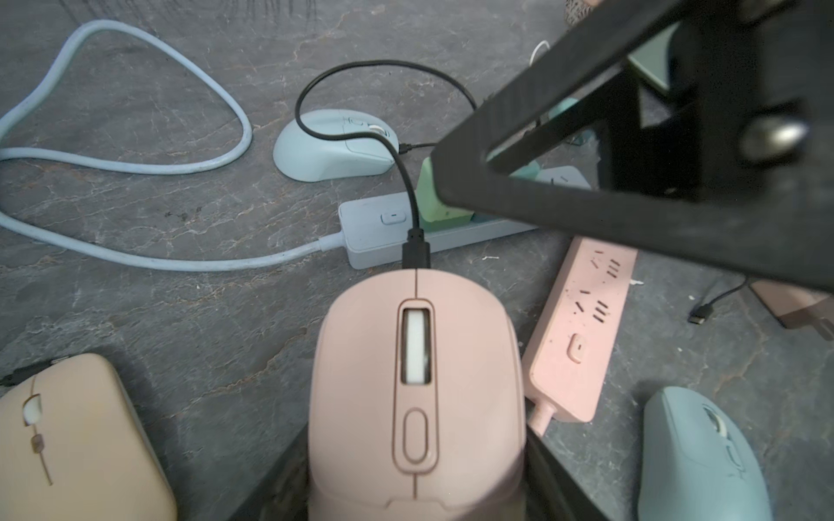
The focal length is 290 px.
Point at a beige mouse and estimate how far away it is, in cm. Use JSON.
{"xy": [418, 433], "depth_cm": 6.8}
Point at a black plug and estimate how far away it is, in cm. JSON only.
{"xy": [702, 311], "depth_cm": 25.4}
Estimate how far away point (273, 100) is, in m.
0.301
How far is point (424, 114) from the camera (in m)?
0.330
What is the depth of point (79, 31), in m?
0.251
